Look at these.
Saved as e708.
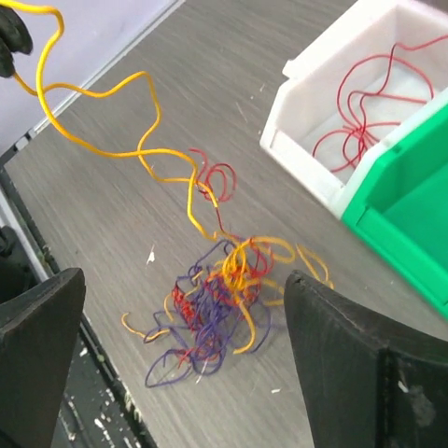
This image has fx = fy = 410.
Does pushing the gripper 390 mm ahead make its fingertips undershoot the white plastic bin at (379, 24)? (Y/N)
N
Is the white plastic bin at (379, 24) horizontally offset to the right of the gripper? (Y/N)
Y
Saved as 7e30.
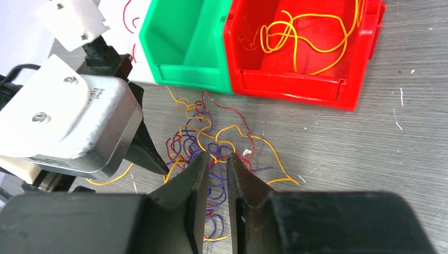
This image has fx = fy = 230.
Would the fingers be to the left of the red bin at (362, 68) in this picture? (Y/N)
Y
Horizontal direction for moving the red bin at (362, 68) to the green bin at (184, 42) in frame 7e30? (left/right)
left
